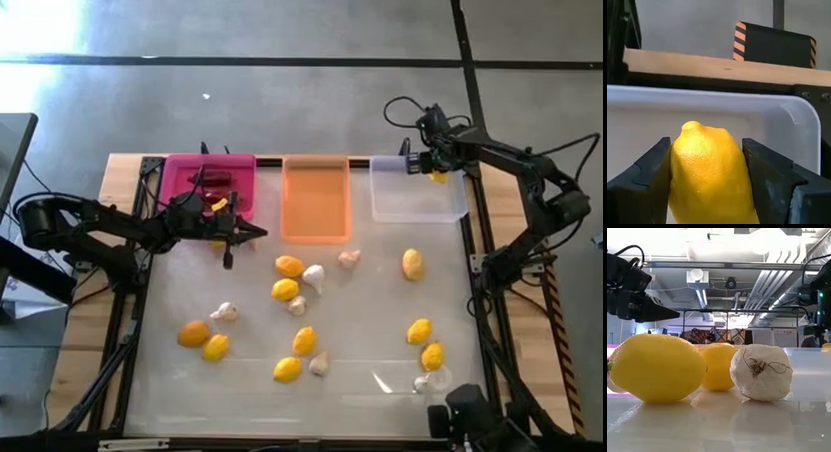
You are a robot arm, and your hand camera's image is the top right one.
> At what distance from the camera does the yellow lemon at (708, 171) appear? [meters]
about 0.090 m
> How far away does the surface at (680, 10) sit from the point where this was shot? [meters]
about 1.038 m
> Which is farther away in this picture, the surface at (711, 35) or the surface at (785, 191)?
the surface at (711, 35)
> farther from camera: the surface at (818, 102) than the surface at (791, 141)? (Y/N)
Y
